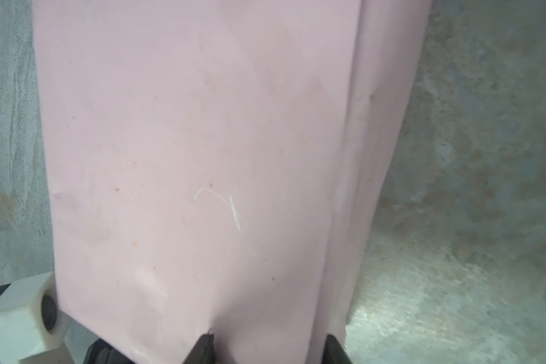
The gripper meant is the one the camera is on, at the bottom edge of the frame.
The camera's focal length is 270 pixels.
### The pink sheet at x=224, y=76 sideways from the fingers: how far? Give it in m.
0.014 meters left

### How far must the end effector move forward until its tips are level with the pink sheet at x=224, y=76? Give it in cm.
2.0 centimeters

